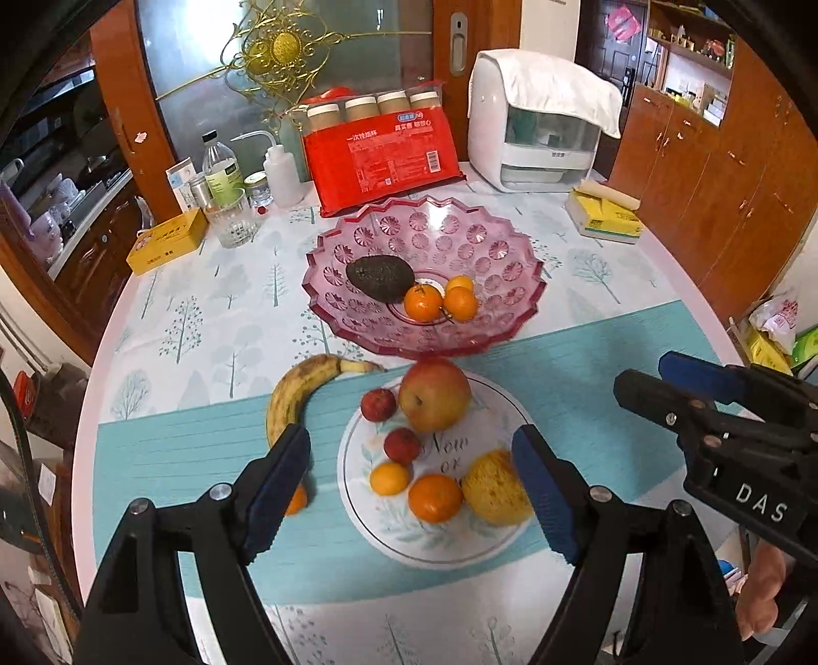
<question>If a divider were set up midway between the white appliance at (537, 133) and the dark avocado at (380, 276), which compartment would the white appliance at (537, 133) end up in, from the camera's view: right or left?</question>
<answer>right</answer>
<question>If a tool must reach the spotted banana at (297, 389) from the side facing the white appliance at (537, 133), is that left or right, from the camera's view?</question>
<answer>right</answer>
<question>If I stand where the camera is, which way do I move my hand to go from the spotted banana at (297, 389) to the rough yellow fruit at (494, 489), left or right?</question>
<answer>right</answer>
<question>Imagine looking back at the camera from the far side of the scene. Would the dark avocado at (380, 276) be on your right or left compared to the yellow tissue pack at (606, 218)?</question>
<answer>right</answer>
<question>Facing the lens head-on, would the yellow tin at (166, 241) be off to your right or left?</question>
<answer>right</answer>
